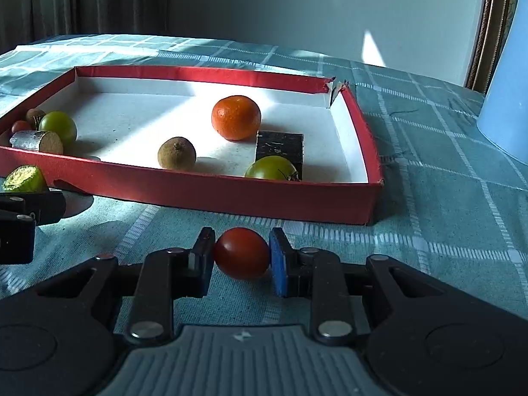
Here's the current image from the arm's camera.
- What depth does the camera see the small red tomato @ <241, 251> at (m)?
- 0.127 m
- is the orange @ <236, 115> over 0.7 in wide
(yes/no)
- yes
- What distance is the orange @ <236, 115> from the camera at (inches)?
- 10.7 in
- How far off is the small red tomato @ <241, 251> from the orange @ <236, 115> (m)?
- 0.164 m
